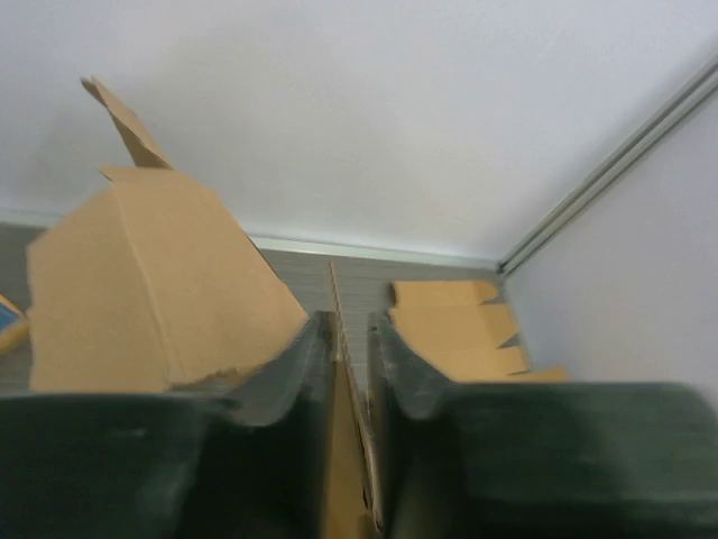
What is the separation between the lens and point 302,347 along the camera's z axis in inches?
4.31

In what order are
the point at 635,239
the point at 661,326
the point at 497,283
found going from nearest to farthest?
the point at 661,326
the point at 635,239
the point at 497,283

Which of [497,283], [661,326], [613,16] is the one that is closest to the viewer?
[613,16]

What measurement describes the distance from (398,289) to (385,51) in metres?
0.389

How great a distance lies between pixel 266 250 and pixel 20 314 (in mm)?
340

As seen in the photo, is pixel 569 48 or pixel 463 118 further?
pixel 463 118

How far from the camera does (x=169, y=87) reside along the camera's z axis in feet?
1.661

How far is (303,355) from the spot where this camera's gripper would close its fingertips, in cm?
4.7

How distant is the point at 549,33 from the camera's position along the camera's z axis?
0.510 meters

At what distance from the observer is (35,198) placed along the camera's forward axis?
619mm

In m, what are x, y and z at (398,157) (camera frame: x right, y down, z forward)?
(0.057, -0.168, 0.649)

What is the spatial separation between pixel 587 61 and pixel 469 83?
0.150 metres

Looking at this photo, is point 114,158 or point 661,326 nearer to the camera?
point 114,158

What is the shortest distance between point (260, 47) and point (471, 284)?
1.823 ft

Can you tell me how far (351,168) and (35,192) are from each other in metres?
0.448

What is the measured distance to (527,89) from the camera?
574 millimetres

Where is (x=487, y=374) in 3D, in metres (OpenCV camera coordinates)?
(0.216, 0.174, 0.745)

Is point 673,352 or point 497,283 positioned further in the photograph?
point 497,283

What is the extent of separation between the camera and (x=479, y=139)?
640 mm

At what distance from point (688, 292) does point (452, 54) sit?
45.2cm

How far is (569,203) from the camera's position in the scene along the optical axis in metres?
0.780

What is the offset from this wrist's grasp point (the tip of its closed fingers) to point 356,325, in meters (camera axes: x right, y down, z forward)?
(-0.003, 0.068, 0.565)

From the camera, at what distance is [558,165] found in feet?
2.319

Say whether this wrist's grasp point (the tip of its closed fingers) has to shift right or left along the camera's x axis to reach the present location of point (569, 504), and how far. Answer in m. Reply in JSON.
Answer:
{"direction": "right", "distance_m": 0.018}

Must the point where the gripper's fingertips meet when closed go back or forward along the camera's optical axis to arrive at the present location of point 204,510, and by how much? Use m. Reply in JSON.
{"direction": "back", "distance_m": 0.112}

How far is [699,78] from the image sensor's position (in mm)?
584

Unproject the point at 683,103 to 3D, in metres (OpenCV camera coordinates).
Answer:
(0.447, -0.232, 0.601)
